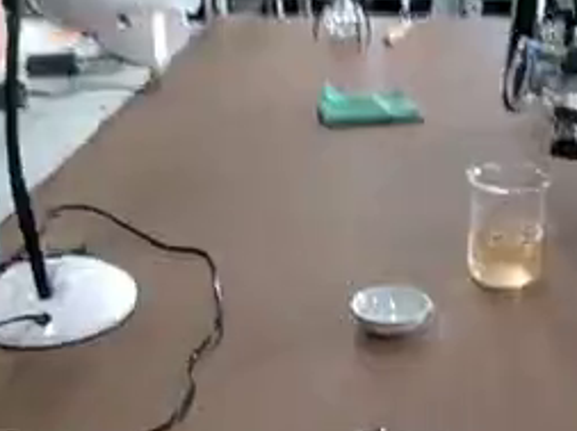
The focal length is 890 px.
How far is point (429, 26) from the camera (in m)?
1.829
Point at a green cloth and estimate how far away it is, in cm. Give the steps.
Position in the image: (340, 108)
Edges: (318, 106), (416, 106)
Size in the image = 416 - 318 = 98 px
True size ≈ 14.3 cm
Depth = focal length · true size / size in the image = 890 · 14.3 / 98 = 129.9 cm
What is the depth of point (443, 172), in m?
1.081
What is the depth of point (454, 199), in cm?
100.6
